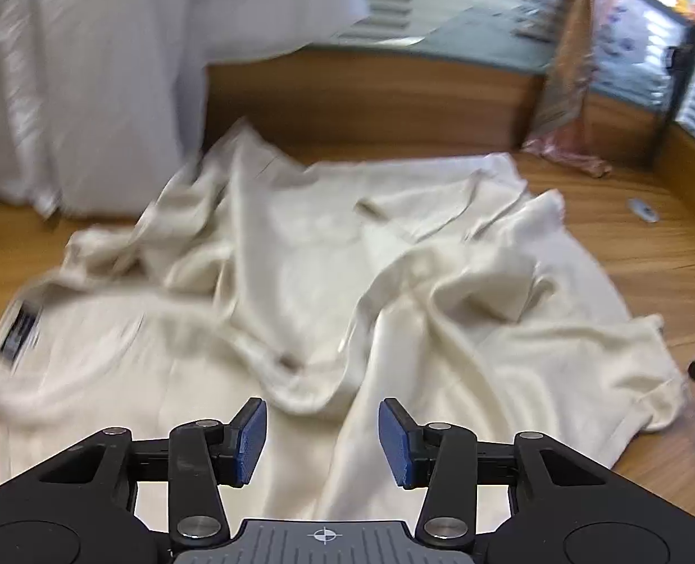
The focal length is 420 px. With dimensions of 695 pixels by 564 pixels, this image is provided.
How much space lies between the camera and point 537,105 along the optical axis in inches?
21.76

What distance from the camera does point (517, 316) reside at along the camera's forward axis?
0.353 meters

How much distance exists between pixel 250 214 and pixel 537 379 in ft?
0.979

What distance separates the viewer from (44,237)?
1.203 feet

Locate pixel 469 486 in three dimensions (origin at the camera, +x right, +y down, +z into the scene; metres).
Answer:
(0.024, 0.038, 0.070)

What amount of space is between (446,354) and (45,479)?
298 millimetres

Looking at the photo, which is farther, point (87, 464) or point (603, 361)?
point (603, 361)

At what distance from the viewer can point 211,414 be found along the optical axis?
26.5cm

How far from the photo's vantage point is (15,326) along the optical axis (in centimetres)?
27.1

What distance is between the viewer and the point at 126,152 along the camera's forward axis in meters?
0.356

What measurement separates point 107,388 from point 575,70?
0.668 meters

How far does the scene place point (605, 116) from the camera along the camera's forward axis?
0.582 metres

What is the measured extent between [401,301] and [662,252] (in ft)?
1.413

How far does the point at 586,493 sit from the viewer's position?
0.062m

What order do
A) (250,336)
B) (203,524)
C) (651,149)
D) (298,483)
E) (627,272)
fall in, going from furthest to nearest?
(651,149), (627,272), (250,336), (298,483), (203,524)

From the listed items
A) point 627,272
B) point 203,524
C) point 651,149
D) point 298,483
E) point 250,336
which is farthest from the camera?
point 651,149

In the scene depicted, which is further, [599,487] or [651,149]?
[651,149]

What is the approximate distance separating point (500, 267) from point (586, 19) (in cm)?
43.4

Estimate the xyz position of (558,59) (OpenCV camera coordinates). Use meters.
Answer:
(0.308, -0.325, 0.490)

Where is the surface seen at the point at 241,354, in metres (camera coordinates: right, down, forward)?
(-0.076, 0.053, 0.295)

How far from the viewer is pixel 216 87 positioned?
0.461m

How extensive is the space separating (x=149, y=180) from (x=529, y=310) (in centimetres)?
38.8

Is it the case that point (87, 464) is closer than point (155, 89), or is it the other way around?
point (87, 464)
